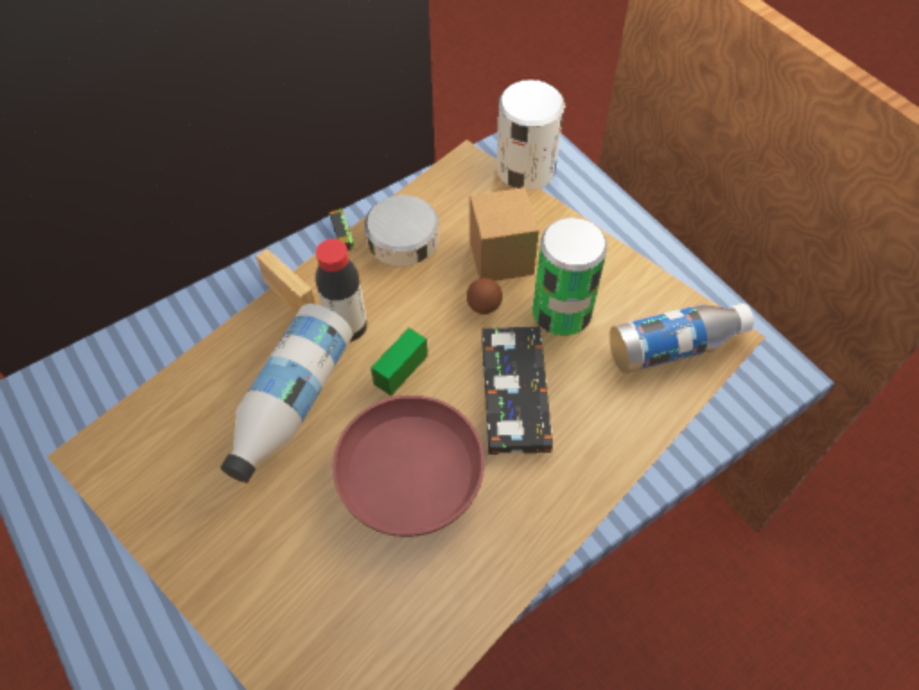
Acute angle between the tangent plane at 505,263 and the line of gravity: 0 degrees
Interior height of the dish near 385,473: 2.2 cm
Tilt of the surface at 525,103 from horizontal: 0 degrees
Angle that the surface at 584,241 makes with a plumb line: 90 degrees
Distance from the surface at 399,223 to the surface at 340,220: 7.8 cm
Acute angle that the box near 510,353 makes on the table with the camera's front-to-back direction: 2 degrees
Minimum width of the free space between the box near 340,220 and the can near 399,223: 1.5 cm
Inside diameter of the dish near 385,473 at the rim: 13.8 cm
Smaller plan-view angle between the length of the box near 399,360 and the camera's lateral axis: 53 degrees
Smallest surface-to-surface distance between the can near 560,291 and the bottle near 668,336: 2.7 cm
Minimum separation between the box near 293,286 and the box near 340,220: 7.3 cm
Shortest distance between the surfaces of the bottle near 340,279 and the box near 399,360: 4.9 cm
